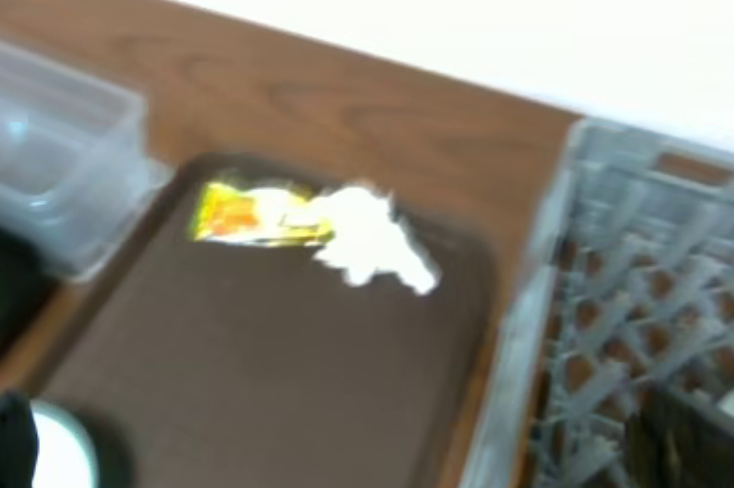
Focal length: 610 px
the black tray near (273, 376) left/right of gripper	Left
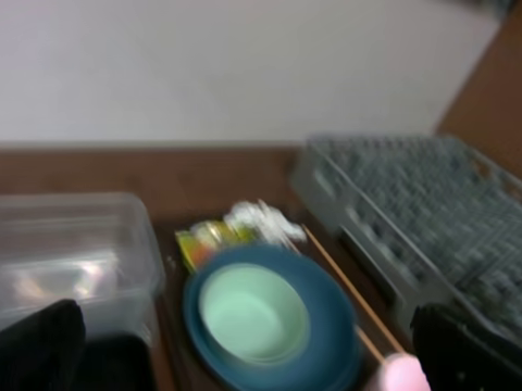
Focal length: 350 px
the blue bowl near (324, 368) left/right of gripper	Right
